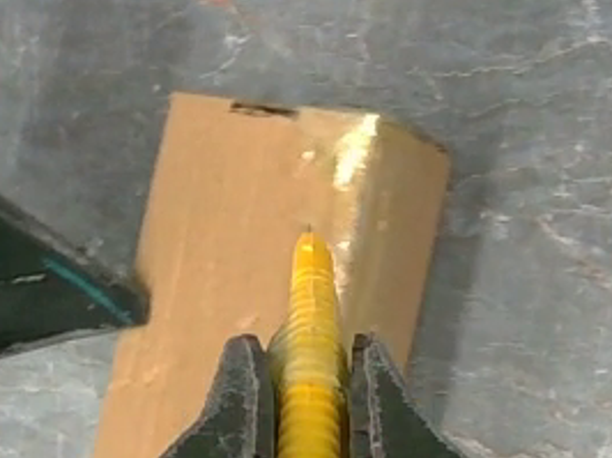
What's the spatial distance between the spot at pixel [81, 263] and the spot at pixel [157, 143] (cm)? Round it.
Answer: about 9cm
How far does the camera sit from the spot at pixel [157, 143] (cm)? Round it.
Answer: about 38cm
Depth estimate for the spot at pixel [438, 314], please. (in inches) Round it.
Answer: about 14in
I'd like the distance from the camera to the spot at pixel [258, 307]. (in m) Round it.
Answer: about 0.30m
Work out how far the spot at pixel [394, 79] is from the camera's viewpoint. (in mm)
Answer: about 358mm
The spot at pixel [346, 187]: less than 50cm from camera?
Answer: yes
